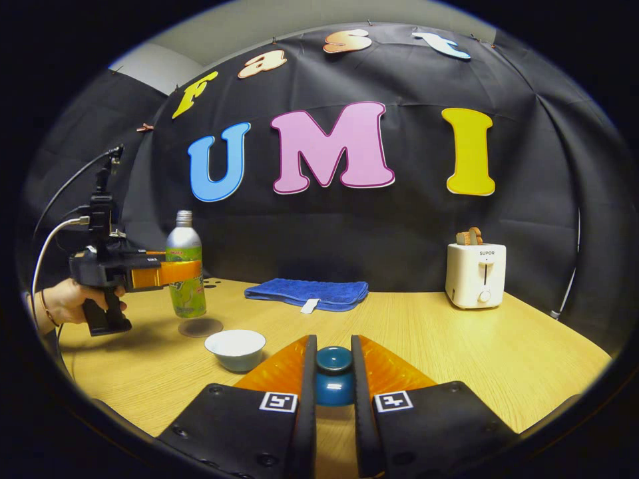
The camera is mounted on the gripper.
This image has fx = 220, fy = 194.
Input: what depth is point column 327, row 400 at
Use a full sentence.
Output: The image puts point column 327, row 400 at a depth of 81 mm.
Input: From this vantage point, how far off is point column 415, row 100? Use a full sentence.
Output: The image puts point column 415, row 100 at a depth of 452 mm.
Input: How far does point column 284, row 127 sit from point column 415, row 100? Use a full sentence.
Output: The direct distance between point column 415, row 100 and point column 284, row 127 works out to 424 mm.
Input: Kindly provide the distance between point column 249, row 360 and point column 254, row 122. Use a full sentence.
Output: The actual distance between point column 249, row 360 and point column 254, row 122 is close to 802 mm.
